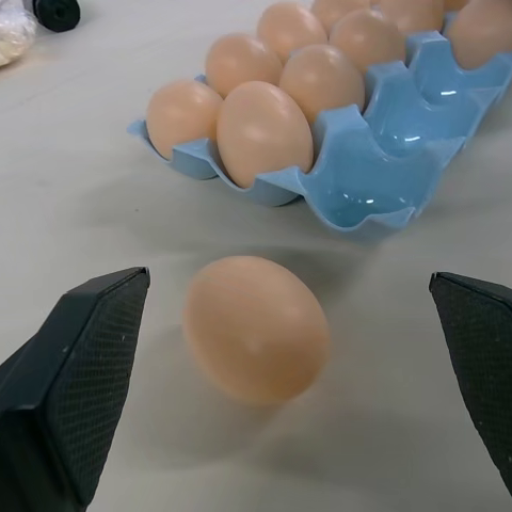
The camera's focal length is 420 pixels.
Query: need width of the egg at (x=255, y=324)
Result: 0.038 m.
